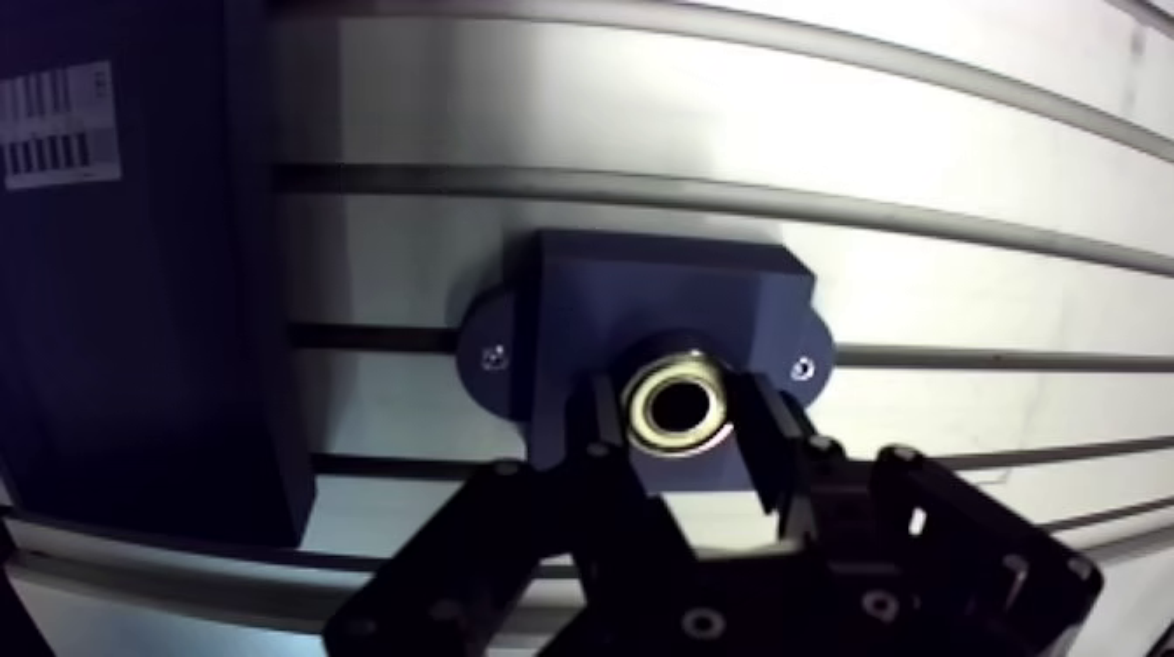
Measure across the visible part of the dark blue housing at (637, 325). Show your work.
Actual span ≈ 10.4 cm
Opposite edges: (459, 369), (815, 283)
Apparent span = √((815 − 459)² + (369 − 283)²) = 366 px
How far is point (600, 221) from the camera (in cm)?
18.7
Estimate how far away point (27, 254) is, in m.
0.167
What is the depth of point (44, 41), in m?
0.139
